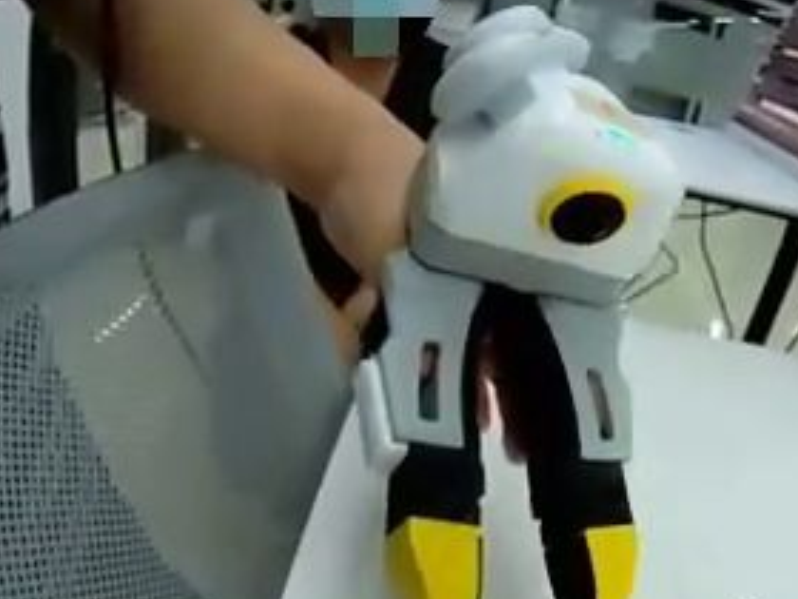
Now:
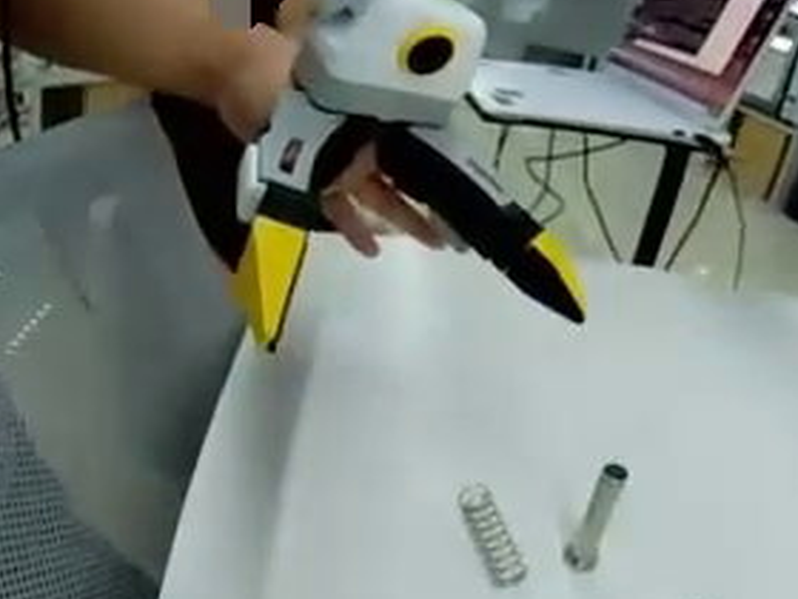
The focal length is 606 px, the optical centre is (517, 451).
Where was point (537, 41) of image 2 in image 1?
[643, 83]
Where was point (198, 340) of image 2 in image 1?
[304, 393]
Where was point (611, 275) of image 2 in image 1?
[732, 358]
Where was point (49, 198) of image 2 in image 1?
[151, 231]
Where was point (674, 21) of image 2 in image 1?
out of view
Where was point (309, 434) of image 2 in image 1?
hidden
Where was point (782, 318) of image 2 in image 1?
out of view
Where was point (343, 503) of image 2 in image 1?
hidden
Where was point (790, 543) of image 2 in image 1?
out of view
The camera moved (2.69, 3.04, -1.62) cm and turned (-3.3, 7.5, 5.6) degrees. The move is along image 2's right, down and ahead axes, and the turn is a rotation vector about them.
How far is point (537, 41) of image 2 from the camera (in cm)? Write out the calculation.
Match in image 1: (643, 83)
Lens distortion: too large to triangulate
Depth by eye ≈ 438.5 cm
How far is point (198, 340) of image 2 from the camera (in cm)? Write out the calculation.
Match in image 1: (304, 393)
Lens distortion: too large to triangulate
Depth by eye ≈ 34.1 cm
